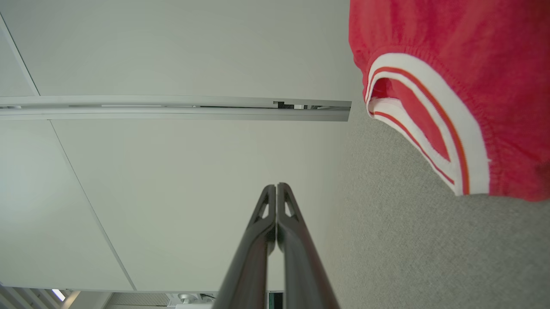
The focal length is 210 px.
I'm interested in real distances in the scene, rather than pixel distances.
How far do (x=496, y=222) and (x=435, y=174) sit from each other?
55 millimetres

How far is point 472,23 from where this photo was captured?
95 mm

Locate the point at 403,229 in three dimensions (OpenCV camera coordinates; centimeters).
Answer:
(12.3, 5.5, 19.8)

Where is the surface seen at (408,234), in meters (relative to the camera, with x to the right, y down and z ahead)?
(0.123, 0.058, 0.192)

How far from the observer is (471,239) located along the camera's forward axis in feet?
0.435

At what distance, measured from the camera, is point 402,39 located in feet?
0.461

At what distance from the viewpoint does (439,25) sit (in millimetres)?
111

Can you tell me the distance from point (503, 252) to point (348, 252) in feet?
0.786

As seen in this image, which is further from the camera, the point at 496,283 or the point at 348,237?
the point at 348,237

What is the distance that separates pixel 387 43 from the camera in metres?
0.155

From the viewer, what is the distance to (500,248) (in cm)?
11.4

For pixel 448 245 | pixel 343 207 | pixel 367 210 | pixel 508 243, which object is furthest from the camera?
pixel 343 207

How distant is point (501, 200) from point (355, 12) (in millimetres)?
181

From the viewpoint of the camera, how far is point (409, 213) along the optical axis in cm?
19.2

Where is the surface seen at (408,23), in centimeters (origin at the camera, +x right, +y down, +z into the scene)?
(8.8, -9.7, 13.3)

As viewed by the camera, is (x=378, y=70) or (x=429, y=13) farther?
(x=378, y=70)

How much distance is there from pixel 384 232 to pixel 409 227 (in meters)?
0.043

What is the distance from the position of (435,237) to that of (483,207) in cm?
4.5

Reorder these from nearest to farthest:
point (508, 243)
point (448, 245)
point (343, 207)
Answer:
point (508, 243)
point (448, 245)
point (343, 207)

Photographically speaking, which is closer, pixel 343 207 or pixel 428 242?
pixel 428 242

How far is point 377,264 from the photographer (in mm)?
243

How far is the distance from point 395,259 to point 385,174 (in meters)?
0.089

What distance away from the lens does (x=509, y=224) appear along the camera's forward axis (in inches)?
4.36
